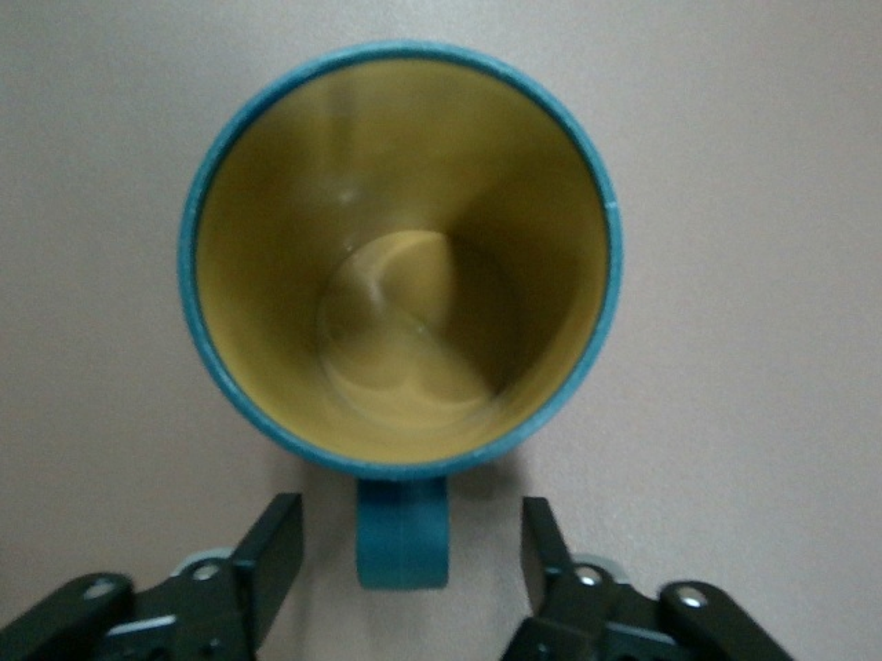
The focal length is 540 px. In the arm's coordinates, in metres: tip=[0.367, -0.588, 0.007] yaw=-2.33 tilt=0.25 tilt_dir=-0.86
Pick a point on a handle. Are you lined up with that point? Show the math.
Handle: pixel (403, 551)
Where the gripper would land: (411, 538)
Error right in the image ≈ 0.001 m
Error up in the image ≈ 0.011 m (measured parallel to the ground, though from here the point appears below the landing spot)
Image right, in the arm's axes = (cos(yaw), sin(yaw)) = (cos(-2.33), sin(-2.33)) = (-0.688, -0.725)
Image up, in the arm's axes = (-sin(yaw), cos(yaw)) = (0.725, -0.688)
Move = error right * image right + error up * image up = 0.001 * (-0.688, -0.725) + 0.011 * (0.725, -0.688) = (0.007, -0.008) m
Goal = tip + move = (0.367, -0.588) + (0.007, -0.008) = (0.374, -0.596) m
Length of the move = sqrt(0.007^2 + (-0.008)^2) = 0.011 m
Lined up (within 0.02 m)? 0.011 < 0.02, so yes
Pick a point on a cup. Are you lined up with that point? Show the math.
Cup: pixel (400, 258)
Where the gripper would land: (411, 538)
Error right in the image ≈ -0.004 m
Error up in the image ≈ 0.094 m
Image right, in the arm's axes = (cos(yaw), sin(yaw)) = (cos(-2.33), sin(-2.33)) = (-0.688, -0.725)
Image up, in the arm's axes = (-sin(yaw), cos(yaw)) = (0.725, -0.688)
Move = error right * image right + error up * image up = -0.004 * (-0.688, -0.725) + 0.094 * (0.725, -0.688) = (0.071, -0.062) m
Goal = tip + move = (0.367, -0.588) + (0.071, -0.062) = (0.438, -0.650) m
Length of the move = sqrt(0.071^2 + (-0.062)^2) = 0.094 m
Lined up (within 0.02 m)? 0.094 >= 0.02, so no
